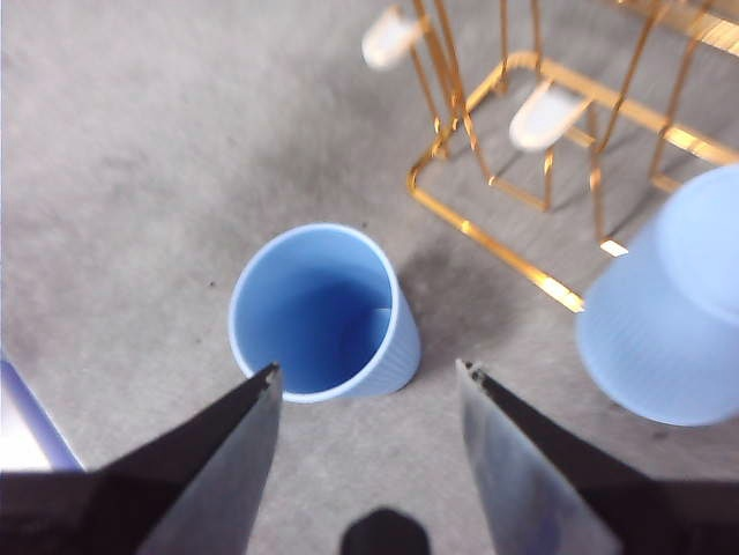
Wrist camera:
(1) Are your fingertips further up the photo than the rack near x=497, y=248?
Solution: No.
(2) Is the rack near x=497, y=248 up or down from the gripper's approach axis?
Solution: Down.
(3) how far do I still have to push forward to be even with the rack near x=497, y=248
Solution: 0.207 meters.
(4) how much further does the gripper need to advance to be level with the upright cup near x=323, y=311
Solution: 0.180 meters.
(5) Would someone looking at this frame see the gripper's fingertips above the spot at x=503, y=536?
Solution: Yes.
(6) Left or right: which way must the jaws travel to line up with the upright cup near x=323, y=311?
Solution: Left.
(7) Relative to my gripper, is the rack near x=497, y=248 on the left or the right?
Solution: Right.
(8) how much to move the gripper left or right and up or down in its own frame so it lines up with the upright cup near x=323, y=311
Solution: Left by 0.034 meters, then down by 0.061 meters.
